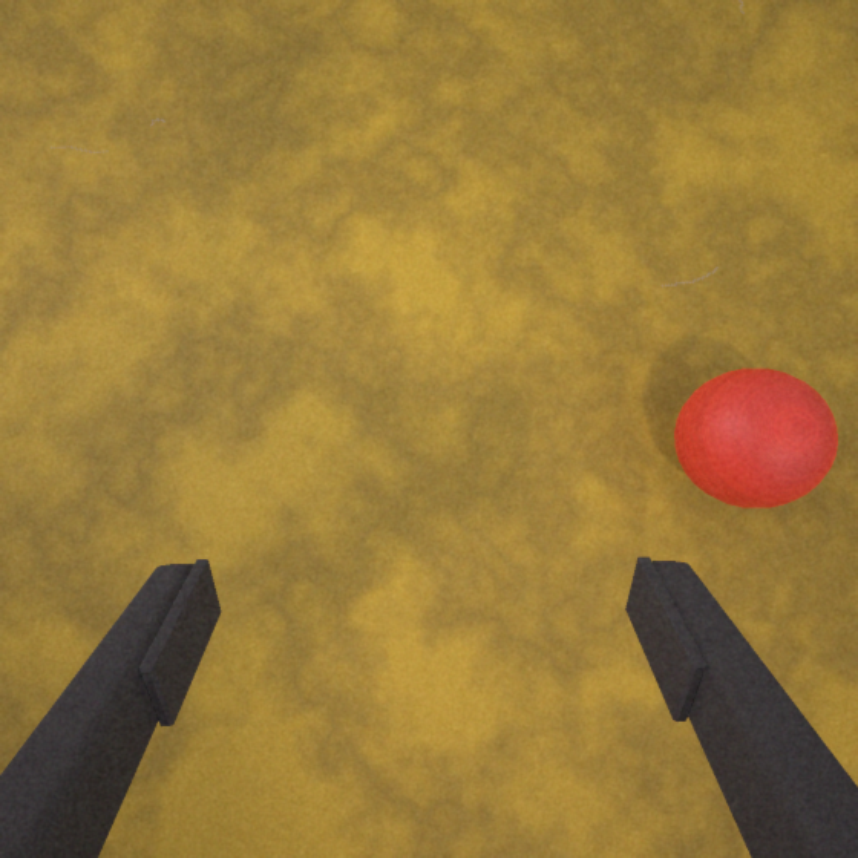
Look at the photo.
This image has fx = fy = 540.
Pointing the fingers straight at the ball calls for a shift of 8.4 cm right and 0.3 cm up.
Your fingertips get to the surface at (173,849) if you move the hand 7.4 cm left, 11.4 cm down and 1.0 cm forward.
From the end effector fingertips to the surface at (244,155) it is 16.4 cm.
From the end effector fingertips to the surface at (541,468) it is 8.6 cm.
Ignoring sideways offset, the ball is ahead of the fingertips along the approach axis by 4.6 cm.
